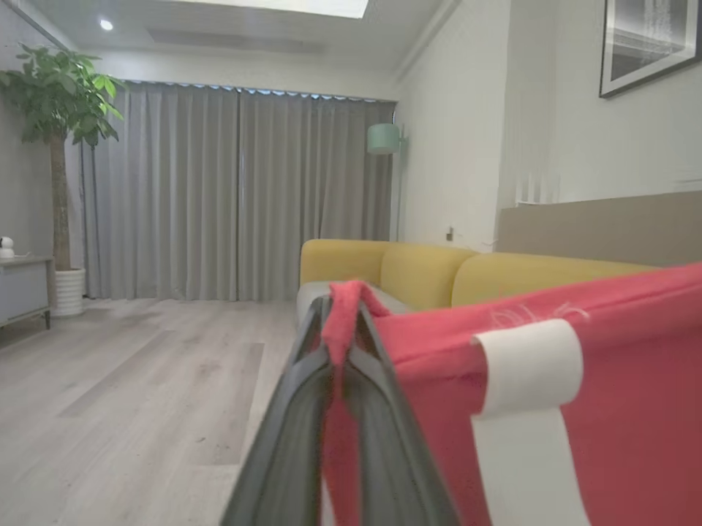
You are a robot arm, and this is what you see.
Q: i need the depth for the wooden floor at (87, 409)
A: Depth: 131.5 cm.
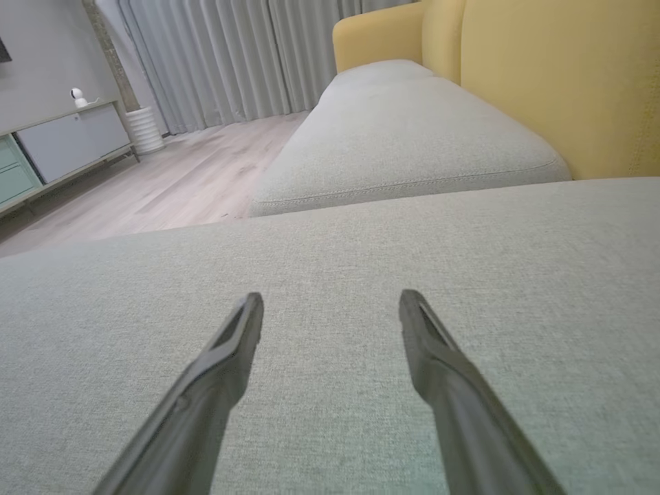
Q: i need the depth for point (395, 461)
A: Depth: 14.7 cm.
